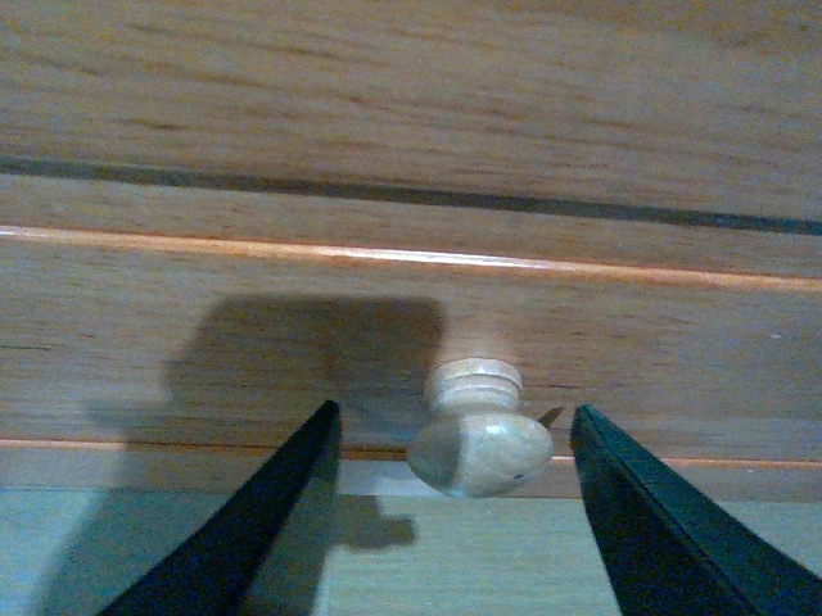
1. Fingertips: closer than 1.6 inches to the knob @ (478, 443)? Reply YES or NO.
YES
